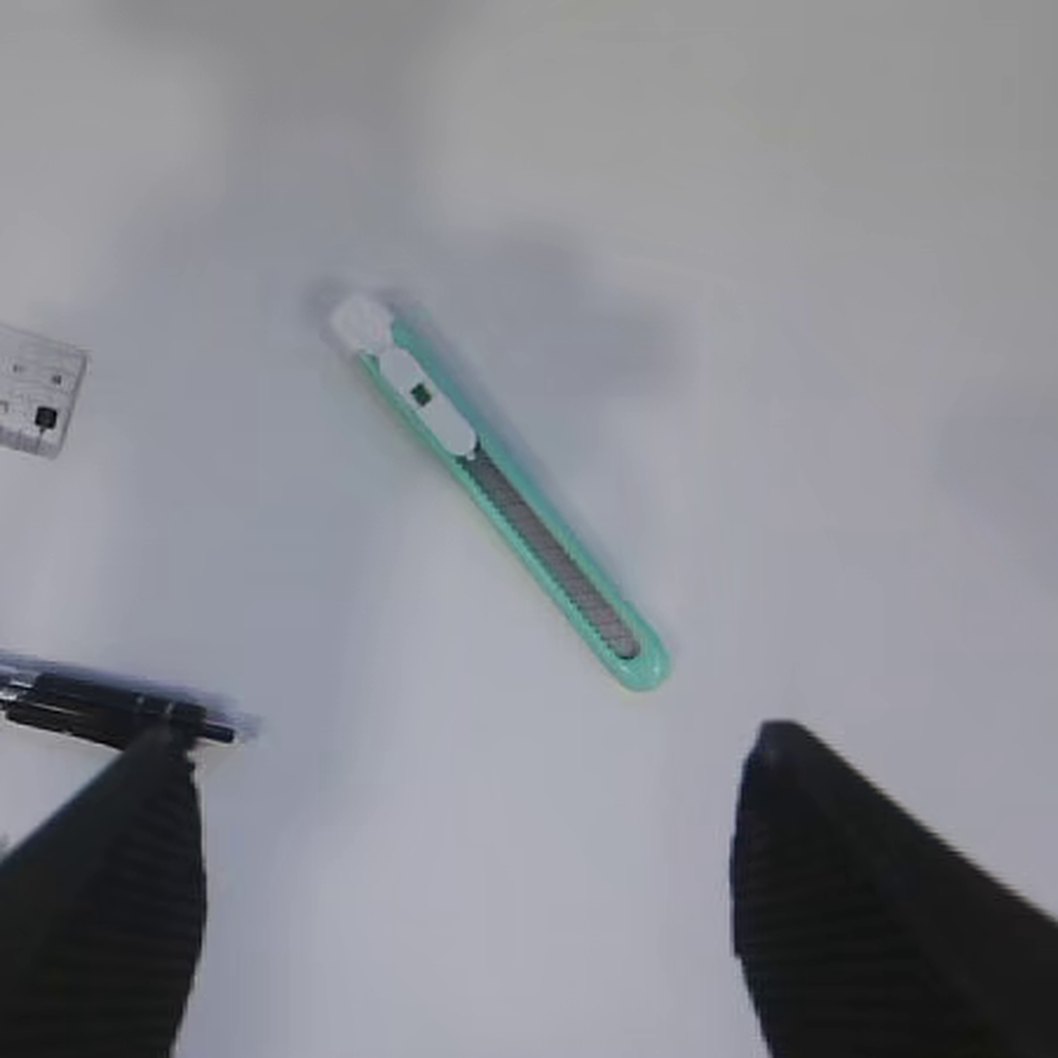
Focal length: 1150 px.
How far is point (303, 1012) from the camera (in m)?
0.303
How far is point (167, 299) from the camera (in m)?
0.307
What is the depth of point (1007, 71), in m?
0.315
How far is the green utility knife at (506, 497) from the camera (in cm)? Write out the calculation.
Actual size ≈ 12.9 cm
Edge pixels: (347, 298), (656, 684)
Apparent size = √((656 − 347)² + (684 − 298)²) = 494 px
Depth = focal length × actual size / apparent size = 1150 × 12.9 / 494 = 30.0 cm
